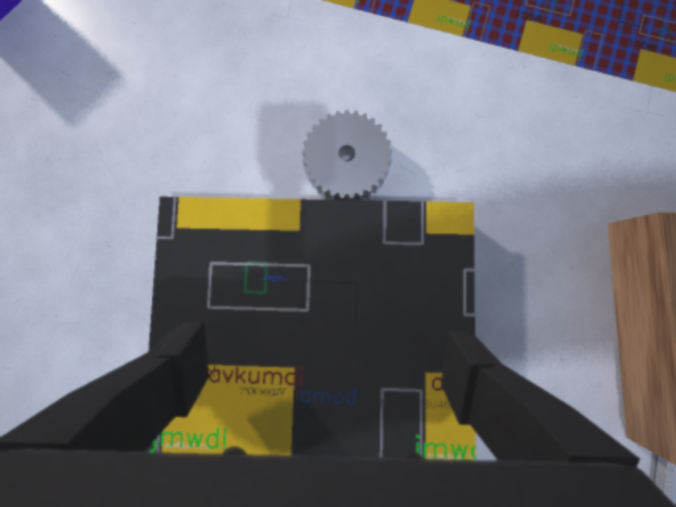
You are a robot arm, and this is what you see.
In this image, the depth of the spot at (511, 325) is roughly 6 inches.
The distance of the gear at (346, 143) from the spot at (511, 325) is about 4 inches.
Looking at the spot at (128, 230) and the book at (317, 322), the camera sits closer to the book at (317, 322).
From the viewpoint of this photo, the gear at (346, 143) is 6 inches away.
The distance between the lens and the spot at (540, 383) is 6 inches.
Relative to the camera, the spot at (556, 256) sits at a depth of 6 inches.
